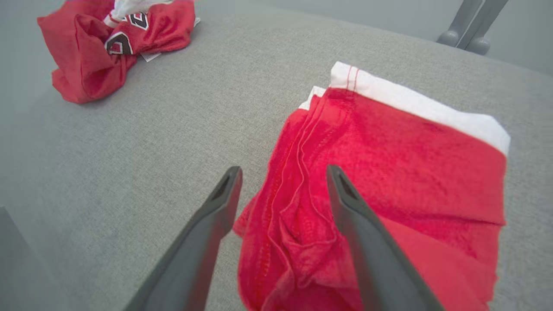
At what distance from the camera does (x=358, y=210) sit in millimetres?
77

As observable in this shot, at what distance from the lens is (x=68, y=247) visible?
0.211m

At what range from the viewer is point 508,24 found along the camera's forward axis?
40.6 centimetres

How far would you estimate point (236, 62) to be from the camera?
0.941 feet

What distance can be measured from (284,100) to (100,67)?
23.7 centimetres

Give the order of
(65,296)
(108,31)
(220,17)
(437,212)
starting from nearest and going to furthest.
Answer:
1. (437,212)
2. (65,296)
3. (108,31)
4. (220,17)

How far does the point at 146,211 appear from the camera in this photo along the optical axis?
205 mm

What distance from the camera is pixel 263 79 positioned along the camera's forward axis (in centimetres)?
26.2

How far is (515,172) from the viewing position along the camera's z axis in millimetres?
173

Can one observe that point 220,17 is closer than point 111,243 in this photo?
No

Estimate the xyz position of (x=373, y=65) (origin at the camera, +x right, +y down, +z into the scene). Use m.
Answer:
(0.117, -0.110, 0.257)

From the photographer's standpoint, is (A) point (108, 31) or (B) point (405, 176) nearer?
(B) point (405, 176)

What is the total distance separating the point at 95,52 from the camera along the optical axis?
248 millimetres

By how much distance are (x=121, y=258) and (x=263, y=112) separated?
199mm

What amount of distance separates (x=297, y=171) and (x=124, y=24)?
326mm

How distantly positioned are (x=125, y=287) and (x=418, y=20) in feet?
2.332

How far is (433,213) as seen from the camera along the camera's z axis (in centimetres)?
12.2

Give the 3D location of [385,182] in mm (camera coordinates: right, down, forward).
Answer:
(67, 16, 131)

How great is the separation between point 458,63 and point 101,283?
0.451 m

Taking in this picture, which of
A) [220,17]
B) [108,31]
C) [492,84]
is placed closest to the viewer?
[492,84]

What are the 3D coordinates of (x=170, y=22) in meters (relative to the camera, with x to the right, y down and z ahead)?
(-0.154, -0.194, 0.303)

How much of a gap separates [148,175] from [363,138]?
212 mm

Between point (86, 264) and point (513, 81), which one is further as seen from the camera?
point (513, 81)
